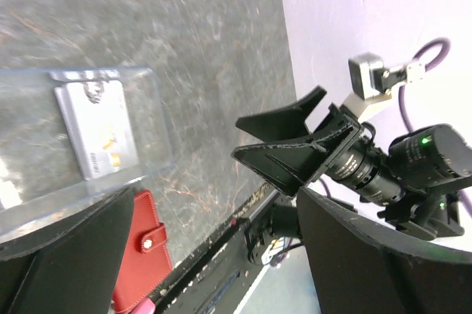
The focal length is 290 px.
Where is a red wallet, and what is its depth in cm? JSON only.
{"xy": [145, 269], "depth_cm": 30.1}
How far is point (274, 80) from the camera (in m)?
0.616
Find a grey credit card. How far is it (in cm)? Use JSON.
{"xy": [91, 101], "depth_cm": 25.6}
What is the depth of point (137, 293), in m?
0.293
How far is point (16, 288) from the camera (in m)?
0.062
